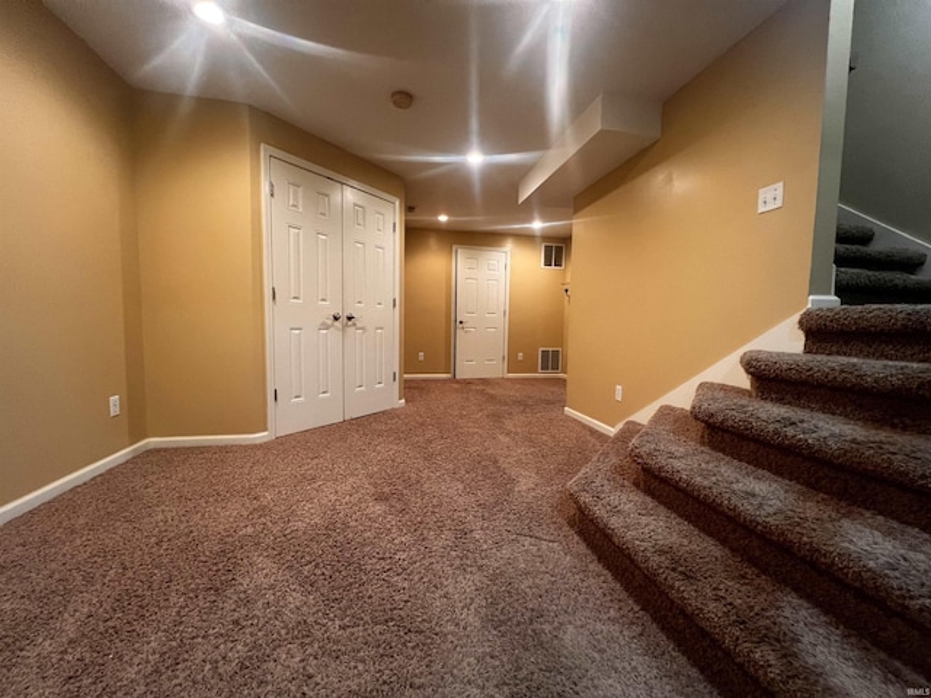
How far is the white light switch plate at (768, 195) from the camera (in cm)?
153.7
